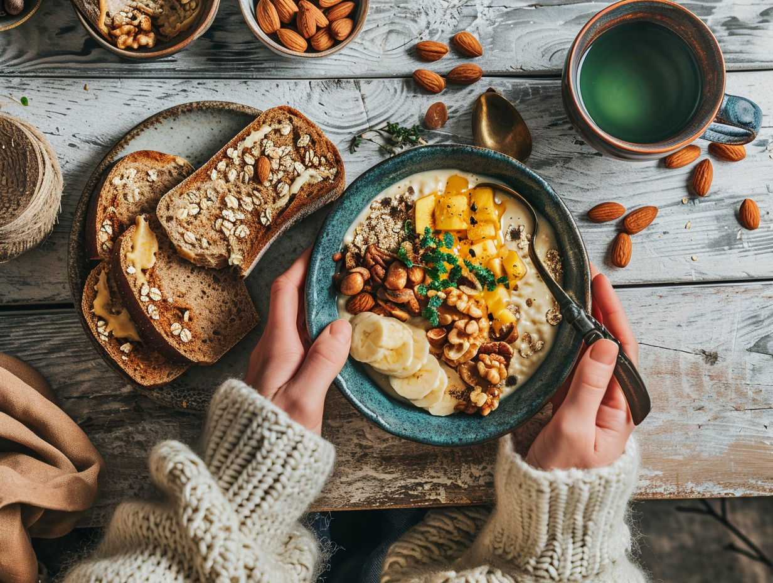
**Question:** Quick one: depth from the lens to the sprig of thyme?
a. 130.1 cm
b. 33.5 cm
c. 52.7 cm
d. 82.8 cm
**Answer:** c

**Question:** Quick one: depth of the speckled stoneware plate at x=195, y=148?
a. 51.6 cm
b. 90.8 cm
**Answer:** a

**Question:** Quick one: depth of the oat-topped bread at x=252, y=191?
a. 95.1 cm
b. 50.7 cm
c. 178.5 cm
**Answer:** b

